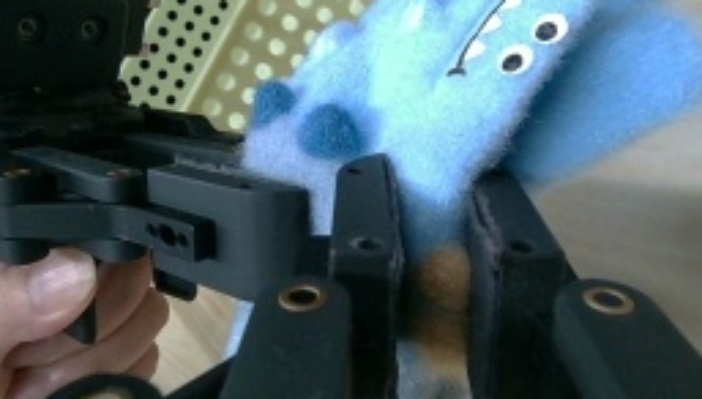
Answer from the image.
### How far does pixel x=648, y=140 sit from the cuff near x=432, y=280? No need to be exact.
5 inches

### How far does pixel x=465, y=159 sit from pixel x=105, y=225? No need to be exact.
3 inches

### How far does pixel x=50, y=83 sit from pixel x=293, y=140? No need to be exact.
4 inches

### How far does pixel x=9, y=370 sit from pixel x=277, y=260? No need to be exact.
4 inches

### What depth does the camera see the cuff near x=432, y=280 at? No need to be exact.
3 inches

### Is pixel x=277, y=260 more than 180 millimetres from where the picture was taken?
no

